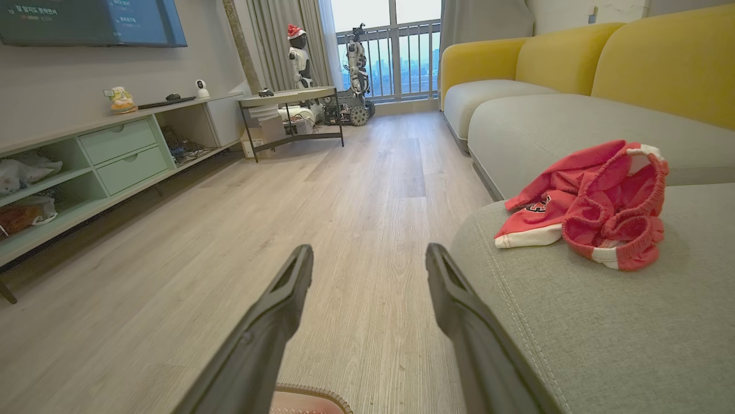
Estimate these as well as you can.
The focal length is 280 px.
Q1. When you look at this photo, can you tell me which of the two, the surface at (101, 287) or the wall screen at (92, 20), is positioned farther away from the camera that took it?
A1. wall screen at (92, 20)

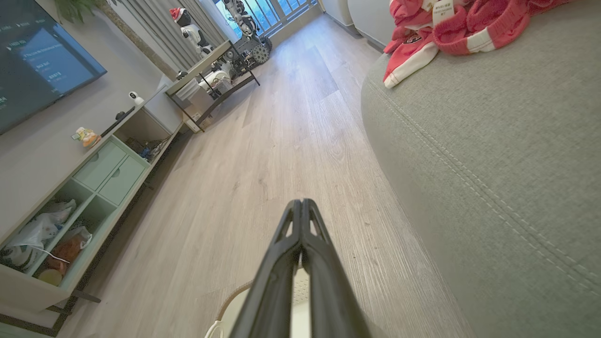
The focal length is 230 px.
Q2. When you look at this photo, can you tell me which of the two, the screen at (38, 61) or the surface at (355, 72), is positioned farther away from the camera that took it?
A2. screen at (38, 61)

